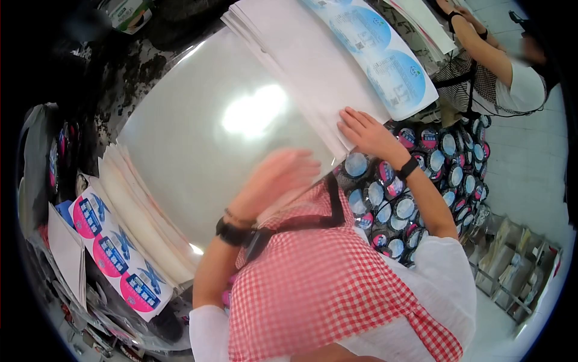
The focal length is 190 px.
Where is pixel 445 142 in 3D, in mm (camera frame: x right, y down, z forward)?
(1049, -293, 987)

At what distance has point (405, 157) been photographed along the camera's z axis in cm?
35.0

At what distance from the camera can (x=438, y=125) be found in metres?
1.013

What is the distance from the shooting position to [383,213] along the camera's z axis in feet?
3.837

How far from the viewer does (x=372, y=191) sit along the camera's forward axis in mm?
1078

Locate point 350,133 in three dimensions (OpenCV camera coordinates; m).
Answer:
(0.116, -0.111, 0.388)

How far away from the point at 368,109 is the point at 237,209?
377 millimetres

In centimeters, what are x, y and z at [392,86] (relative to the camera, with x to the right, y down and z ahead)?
(22.3, -22.8, 35.2)

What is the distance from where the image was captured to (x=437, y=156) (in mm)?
1030

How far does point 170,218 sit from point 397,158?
0.552 m

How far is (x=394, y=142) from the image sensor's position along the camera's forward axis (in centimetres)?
35.7

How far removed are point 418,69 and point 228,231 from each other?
0.550 meters

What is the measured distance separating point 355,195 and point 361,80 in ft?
2.513

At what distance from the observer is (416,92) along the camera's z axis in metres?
0.342

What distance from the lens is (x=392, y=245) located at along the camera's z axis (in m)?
1.282

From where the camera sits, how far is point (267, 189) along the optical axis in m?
0.296

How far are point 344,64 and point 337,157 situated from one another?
0.757ft
